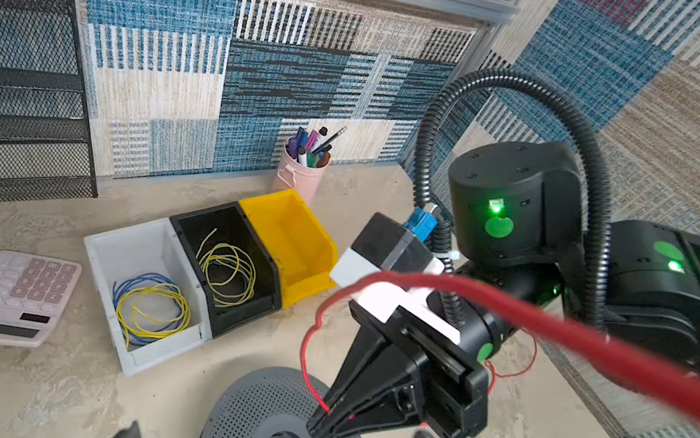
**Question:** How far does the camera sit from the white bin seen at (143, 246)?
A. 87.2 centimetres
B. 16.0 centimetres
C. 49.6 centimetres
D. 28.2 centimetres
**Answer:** C. 49.6 centimetres

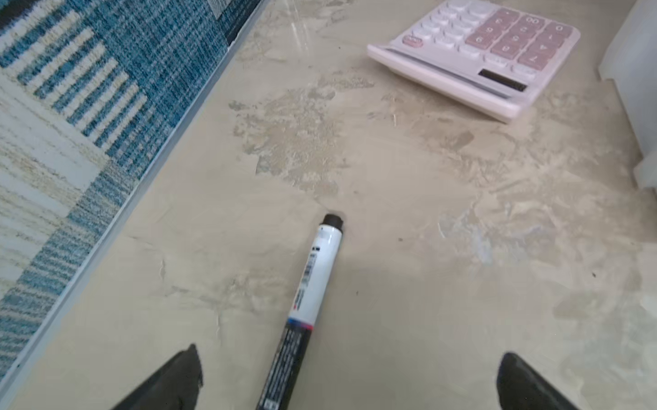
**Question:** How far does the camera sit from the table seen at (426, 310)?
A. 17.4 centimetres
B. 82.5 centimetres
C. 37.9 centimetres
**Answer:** A. 17.4 centimetres

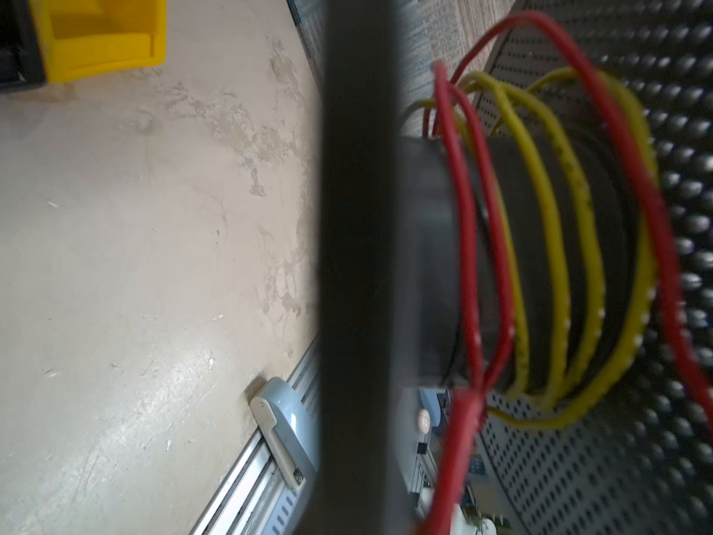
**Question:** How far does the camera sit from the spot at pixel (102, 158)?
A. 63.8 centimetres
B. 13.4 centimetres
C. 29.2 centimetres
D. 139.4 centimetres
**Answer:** C. 29.2 centimetres

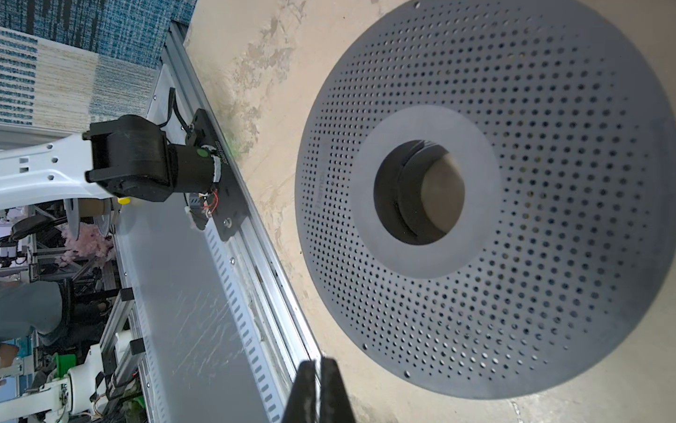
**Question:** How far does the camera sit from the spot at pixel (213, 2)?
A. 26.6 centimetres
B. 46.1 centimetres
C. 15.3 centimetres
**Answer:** B. 46.1 centimetres

